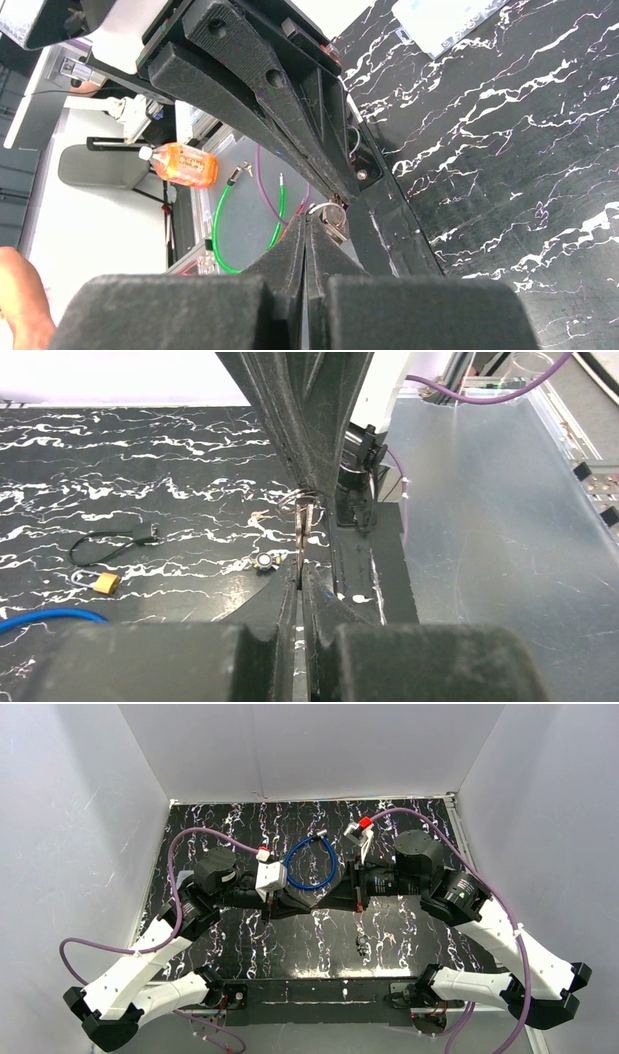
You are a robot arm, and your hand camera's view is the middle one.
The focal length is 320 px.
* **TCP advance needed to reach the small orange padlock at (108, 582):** 157 mm
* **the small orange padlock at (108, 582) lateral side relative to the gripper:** Left
